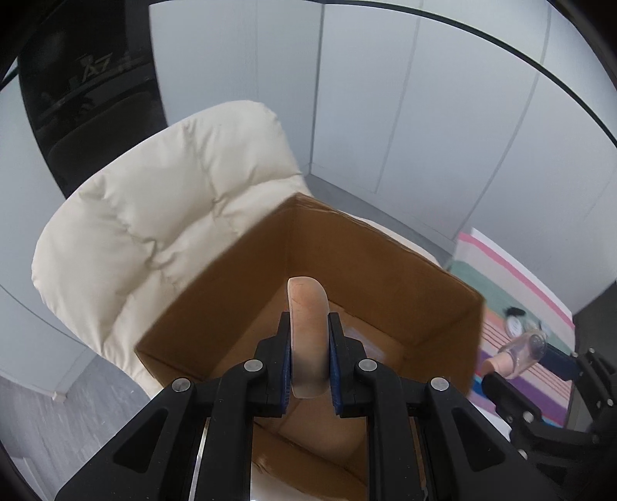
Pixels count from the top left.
Question: is pixel (429, 355) nearer to camera compared to the spot at (309, 332)
True or false?
Answer: False

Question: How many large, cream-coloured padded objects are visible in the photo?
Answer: There is one large, cream-coloured padded object visible.

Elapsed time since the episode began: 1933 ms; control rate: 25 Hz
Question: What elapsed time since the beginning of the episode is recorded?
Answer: The recorded elapsed time is 1933 ms.

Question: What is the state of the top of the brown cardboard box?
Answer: Open

Question: Tell me if the cream chair at (154, 216) is nearer to the camera than 10 centimeters. True or false?
Answer: False

Question: Does the open cardboard box at (247, 254) sit beyond the 50 centimeters mark from the camera? True or false?
Answer: False

Question: Any idea how far the cream chair at (154, 216) is from the open cardboard box at (247, 254) (cm)?
Answer: ~16.7 centimeters

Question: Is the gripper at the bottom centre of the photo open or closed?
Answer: The gripper is closed, with its fingertips together.

